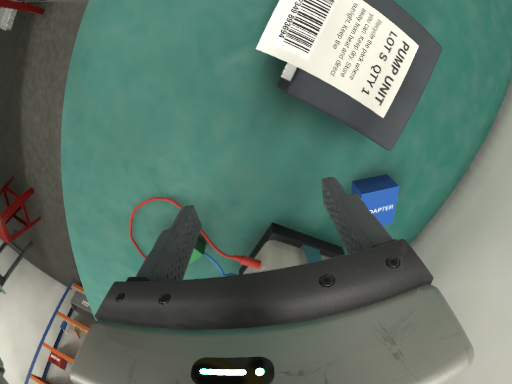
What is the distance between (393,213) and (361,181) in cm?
6.6

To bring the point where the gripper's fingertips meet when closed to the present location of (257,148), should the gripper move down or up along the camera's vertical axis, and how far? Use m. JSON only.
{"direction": "up", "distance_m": 0.058}

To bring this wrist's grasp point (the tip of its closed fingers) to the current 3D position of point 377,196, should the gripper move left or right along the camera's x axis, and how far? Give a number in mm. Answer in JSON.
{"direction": "right", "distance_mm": 148}

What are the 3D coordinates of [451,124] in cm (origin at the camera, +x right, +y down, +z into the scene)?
(28.7, -9.9, 21.9)

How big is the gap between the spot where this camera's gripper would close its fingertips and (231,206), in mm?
140

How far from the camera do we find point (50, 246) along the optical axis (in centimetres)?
154.4

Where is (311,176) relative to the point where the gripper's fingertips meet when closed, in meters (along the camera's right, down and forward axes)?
(0.067, -0.028, 0.113)

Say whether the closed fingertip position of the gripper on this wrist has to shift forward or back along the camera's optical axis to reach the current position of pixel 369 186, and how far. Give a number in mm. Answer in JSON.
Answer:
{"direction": "forward", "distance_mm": 96}

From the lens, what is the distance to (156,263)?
0.098 metres

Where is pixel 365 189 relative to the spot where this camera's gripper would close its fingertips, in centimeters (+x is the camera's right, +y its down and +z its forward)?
(13.3, -1.2, 9.3)

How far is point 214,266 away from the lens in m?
0.353

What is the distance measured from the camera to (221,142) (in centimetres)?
24.2

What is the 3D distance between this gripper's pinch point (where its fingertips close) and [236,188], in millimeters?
124

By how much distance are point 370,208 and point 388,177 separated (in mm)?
52

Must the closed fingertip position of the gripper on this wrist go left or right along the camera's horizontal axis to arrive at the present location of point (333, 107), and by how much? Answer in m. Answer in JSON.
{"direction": "right", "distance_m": 0.057}

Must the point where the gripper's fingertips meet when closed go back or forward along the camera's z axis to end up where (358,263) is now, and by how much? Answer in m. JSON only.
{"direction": "back", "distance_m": 0.096}

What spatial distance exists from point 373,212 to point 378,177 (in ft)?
0.157

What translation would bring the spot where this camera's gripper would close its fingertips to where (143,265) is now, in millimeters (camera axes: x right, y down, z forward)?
(-60, 29, -54)

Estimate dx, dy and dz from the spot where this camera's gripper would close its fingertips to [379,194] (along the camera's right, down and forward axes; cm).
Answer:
(15.1, -0.5, 8.7)

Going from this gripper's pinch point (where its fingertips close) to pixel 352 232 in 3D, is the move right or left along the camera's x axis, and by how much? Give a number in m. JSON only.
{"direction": "right", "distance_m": 0.041}
